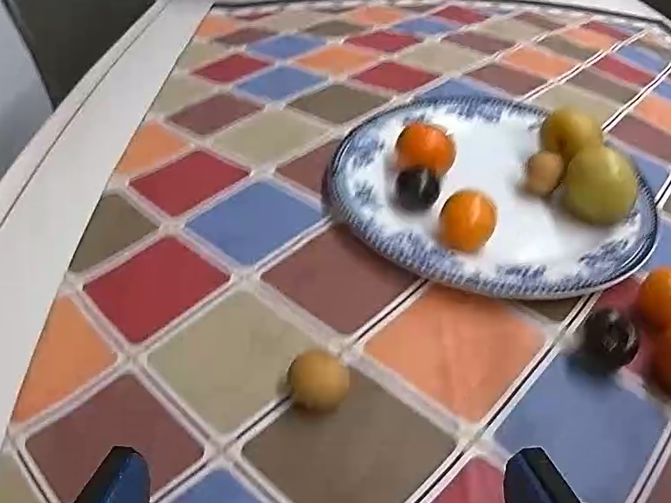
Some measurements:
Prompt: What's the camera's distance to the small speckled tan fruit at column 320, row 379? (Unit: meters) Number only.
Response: 0.221

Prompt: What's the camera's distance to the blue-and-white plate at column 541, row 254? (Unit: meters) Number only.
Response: 0.286

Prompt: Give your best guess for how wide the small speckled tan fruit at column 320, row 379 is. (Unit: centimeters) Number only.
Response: 2.7

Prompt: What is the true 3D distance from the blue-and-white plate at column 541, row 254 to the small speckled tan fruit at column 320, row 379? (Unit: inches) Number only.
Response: 6.1

